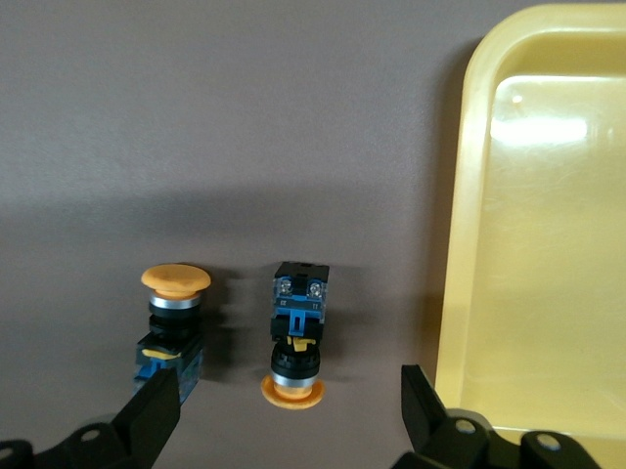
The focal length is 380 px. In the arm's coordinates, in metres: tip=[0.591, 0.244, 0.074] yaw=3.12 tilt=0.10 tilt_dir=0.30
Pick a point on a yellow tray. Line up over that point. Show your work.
Yellow tray: pixel (469, 245)
Where the gripper would land: (302, 334)
Offset right in the image ≈ 0.087 m
Offset up in the image ≈ 0.048 m
Image right, in the arm's axes = (cos(yaw), sin(yaw)) = (cos(3.12), sin(3.12)) = (-1.000, 0.022)
Image up, in the arm's axes = (-sin(yaw), cos(yaw)) = (-0.022, -1.000)
Move = offset right × image right + offset up × image up = 0.087 × (-1.000, 0.022) + 0.048 × (-0.022, -1.000) = (-0.088, -0.046) m
Goal = tip + move = (0.591, 0.244) + (-0.088, -0.046) = (0.503, 0.198) m
Distance to move = √((-0.088)² + (-0.046)²) = 0.099 m
Already lined up (within 0.02 m)? 0.099 ≥ 0.02, so no
